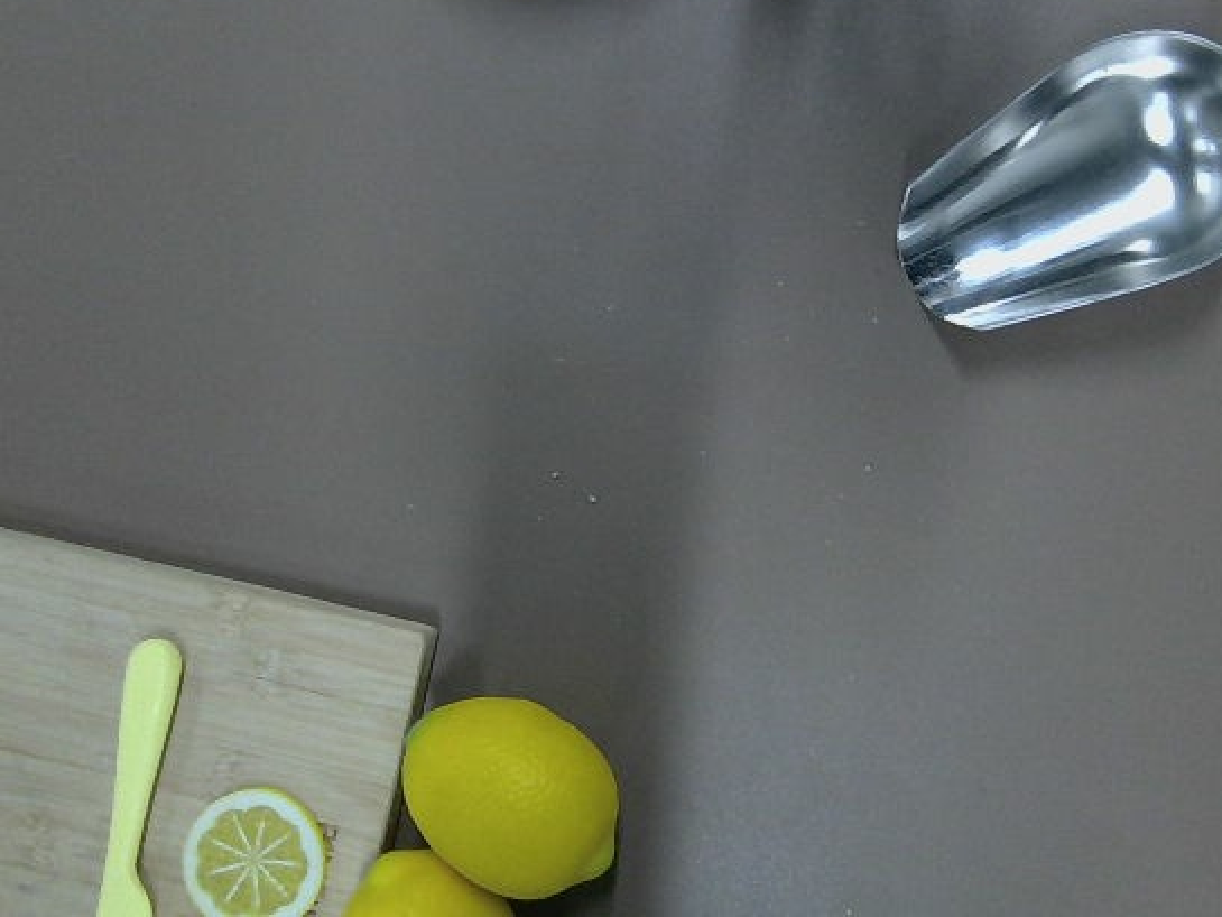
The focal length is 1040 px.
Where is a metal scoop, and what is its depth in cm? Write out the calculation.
Pixel: (1099, 178)
Endpoints: (1138, 32), (1207, 264)
Span in the image = sqrt((1207 - 1138)^2 + (264 - 32)^2) = 242 px
Actual span: about 9.5 cm
Distance = focal length * actual span / span in the image = 1040 * 9.5 / 242 = 40.8 cm
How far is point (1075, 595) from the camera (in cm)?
42.7
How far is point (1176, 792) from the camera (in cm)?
41.8
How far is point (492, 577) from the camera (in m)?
0.442
